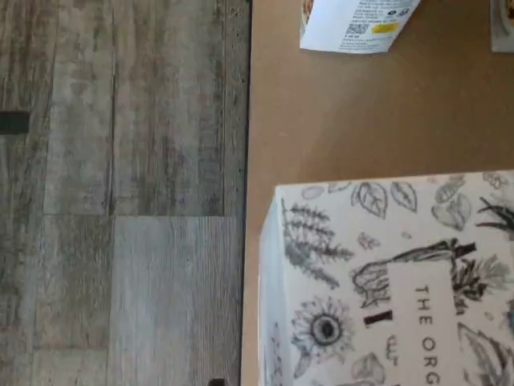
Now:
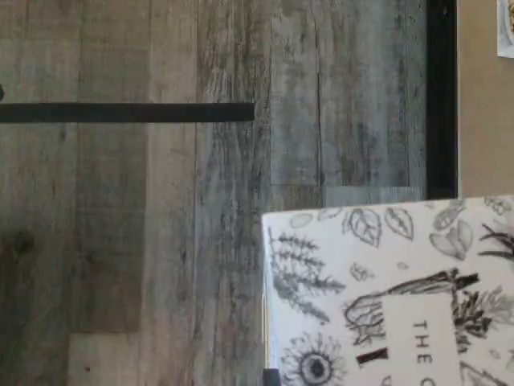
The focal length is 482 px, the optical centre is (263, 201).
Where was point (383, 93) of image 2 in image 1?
[195, 101]
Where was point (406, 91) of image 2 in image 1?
[224, 98]
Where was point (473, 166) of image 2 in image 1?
[264, 188]
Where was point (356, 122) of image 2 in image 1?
[161, 135]
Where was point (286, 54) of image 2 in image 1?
[74, 52]
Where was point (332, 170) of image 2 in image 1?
[125, 195]
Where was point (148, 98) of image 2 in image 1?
out of view
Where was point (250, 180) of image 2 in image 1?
[17, 208]
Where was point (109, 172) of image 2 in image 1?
out of view
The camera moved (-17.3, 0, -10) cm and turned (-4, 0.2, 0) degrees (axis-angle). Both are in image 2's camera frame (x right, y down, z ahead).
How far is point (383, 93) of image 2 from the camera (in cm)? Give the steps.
Same point in image 1: (195, 101)
Lens distortion: small
Without the rotation = (195, 101) rotated by (4, -0.2, 0) degrees = (192, 65)
Disparity in x = 192 - 383 = -191 px
Pixels from centre = 192 - 263 = -71 px
Depth = (focal length * move right - pixels from centre * move ahead) / disparity = (482 * (-17.3) - (-71) * (-10)) / (-191) = (-8338.6 - 710) / (-191) = -9048.6 / (-191) = 47.4 cm
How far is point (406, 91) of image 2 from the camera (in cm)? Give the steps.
Same point in image 1: (224, 98)
Lens distortion: small
Without the rotation = (224, 98) rotated by (4, -0.2, 0) degrees = (222, 62)
Disparity in x = 222 - 406 = -184 px
Pixels from centre = 222 - 263 = -41 px
Depth = (focal length * move right - pixels from centre * move ahead) / disparity = (482 * (-17.3) - (-41) * (-10)) / (-184) = (-8338.6 - 410) / (-184) = -8748.6 / (-184) = 47.5 cm
